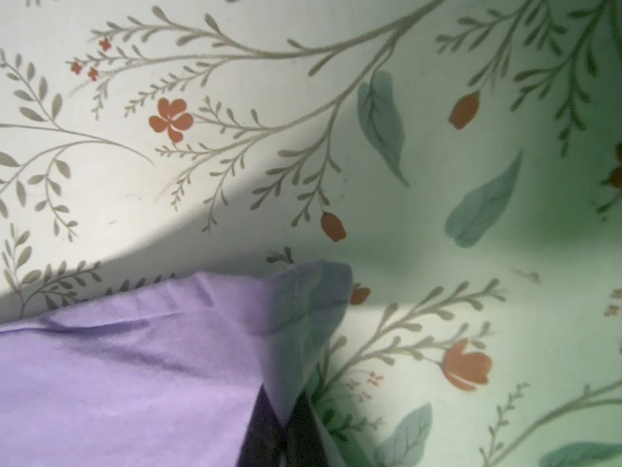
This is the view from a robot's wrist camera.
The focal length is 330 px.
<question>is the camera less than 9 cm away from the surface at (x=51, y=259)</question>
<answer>no</answer>
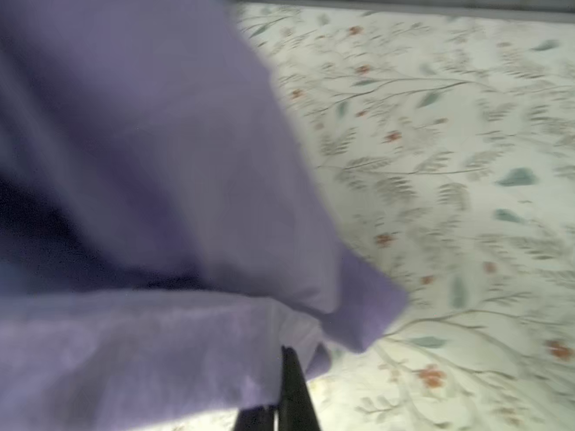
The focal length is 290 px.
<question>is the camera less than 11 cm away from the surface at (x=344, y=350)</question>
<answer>no</answer>
